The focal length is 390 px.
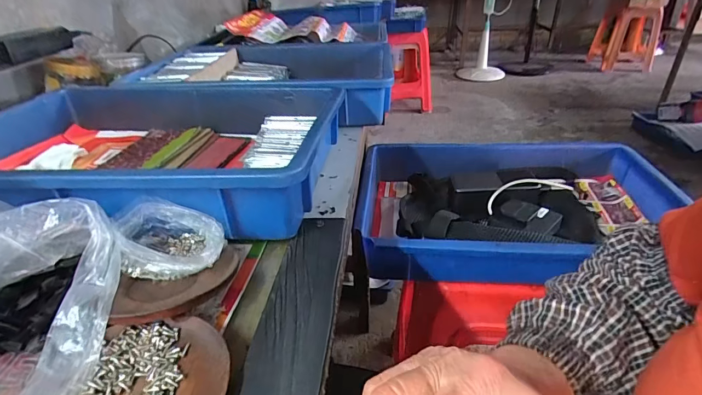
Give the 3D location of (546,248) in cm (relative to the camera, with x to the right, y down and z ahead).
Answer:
(21.9, 5.7, 43.6)

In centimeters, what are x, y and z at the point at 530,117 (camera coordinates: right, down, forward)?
(109.4, -48.9, 237.2)

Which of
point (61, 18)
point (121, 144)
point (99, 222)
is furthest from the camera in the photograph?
point (61, 18)

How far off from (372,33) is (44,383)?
933 mm

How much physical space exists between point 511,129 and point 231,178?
7.434 ft

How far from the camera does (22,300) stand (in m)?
0.290

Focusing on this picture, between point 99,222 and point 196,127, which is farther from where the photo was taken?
point 196,127

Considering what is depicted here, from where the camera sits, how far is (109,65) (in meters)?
0.656

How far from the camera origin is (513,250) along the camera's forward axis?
0.442 metres

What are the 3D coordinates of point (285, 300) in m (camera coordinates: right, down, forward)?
(-0.050, 0.078, 0.294)

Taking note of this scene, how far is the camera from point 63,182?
1.058 feet

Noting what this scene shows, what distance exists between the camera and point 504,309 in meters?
0.507

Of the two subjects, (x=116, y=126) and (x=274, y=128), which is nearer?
(x=274, y=128)

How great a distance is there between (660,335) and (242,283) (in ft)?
1.017

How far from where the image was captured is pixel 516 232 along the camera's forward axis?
49.8 centimetres

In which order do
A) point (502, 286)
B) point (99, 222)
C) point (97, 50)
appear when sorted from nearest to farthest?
1. point (99, 222)
2. point (502, 286)
3. point (97, 50)

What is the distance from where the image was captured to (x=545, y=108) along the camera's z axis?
7.953 ft

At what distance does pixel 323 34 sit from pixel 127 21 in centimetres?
47.6

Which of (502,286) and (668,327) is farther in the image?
(502,286)

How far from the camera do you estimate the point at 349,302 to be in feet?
3.607

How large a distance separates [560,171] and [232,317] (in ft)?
2.013

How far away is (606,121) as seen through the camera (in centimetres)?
222.4

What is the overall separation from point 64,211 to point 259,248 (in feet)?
0.508
